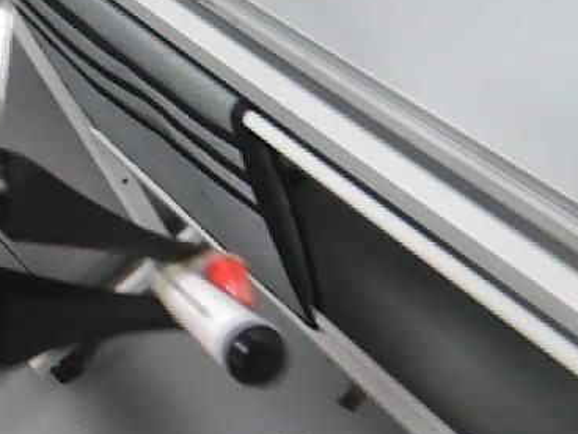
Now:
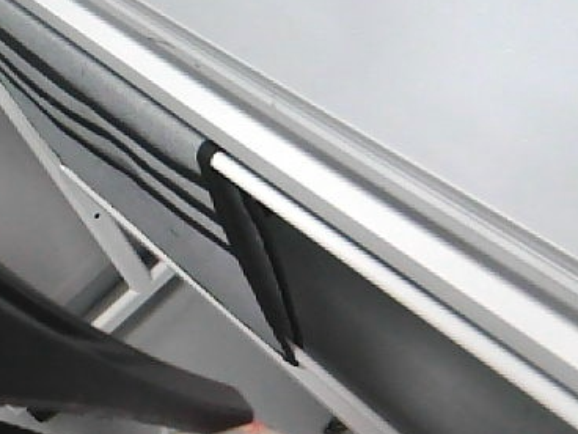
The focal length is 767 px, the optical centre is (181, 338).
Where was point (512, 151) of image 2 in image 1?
[528, 102]
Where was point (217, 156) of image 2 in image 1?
[249, 114]
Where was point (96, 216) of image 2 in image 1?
[124, 181]
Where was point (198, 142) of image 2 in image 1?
[232, 100]
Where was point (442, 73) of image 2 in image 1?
[466, 27]
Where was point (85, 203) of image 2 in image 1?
[114, 167]
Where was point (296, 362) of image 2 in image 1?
[316, 326]
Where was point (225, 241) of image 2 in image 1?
[253, 201]
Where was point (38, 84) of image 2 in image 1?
[77, 44]
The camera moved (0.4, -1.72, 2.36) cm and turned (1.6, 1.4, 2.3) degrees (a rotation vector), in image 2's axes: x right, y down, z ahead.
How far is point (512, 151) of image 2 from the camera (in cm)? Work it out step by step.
Same point in image 1: (528, 102)
Lens distortion: small
With the camera's turn undone = (528, 102) rotated by (-1.6, -1.4, -2.3) degrees = (494, 115)
Shift in y = 115 − 151 = -36 px
Pixels from centre = 115 − 338 = -223 px
Depth = (focal length × move down − pixels from centre × move ahead) ÷ shift = (767 × (-1.72) − (-223) × 2.36) ÷ (-36) = (-1319.24 − (-526.28)) ÷ (-36) = -792.96 ÷ (-36) = 22.0 cm
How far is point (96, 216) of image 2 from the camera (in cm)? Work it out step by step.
Same point in image 1: (124, 181)
Lens distortion: small
With the camera's turn undone = (124, 181) rotated by (-1.6, -1.4, -2.3) degrees = (100, 206)
Shift in y = 206 − 216 = -10 px
Pixels from centre = 206 − 338 = -132 px
Depth = (focal length × move down − pixels from centre × move ahead) ÷ shift = (767 × (-1.72) − (-132) × 2.36) ÷ (-10) = (-1319.24 − (-311.52)) ÷ (-10) = -1007.72 ÷ (-10) = 100.8 cm
